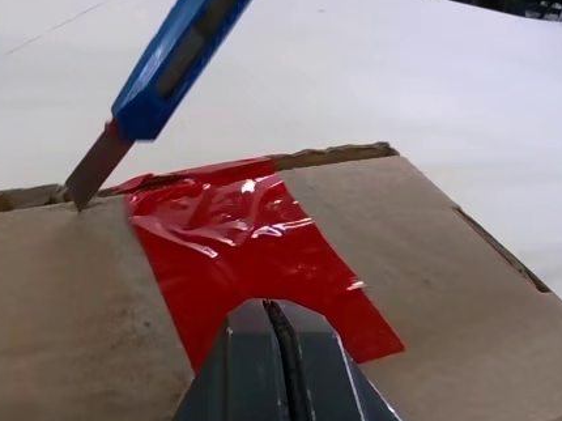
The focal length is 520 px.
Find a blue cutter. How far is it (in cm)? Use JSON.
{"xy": [213, 0], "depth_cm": 11.4}
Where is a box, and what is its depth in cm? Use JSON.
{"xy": [39, 373], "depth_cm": 10.3}
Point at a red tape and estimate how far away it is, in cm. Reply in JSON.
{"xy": [225, 233], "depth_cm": 13.3}
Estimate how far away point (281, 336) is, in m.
0.076
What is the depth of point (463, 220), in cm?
15.4
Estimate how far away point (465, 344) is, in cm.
11.8
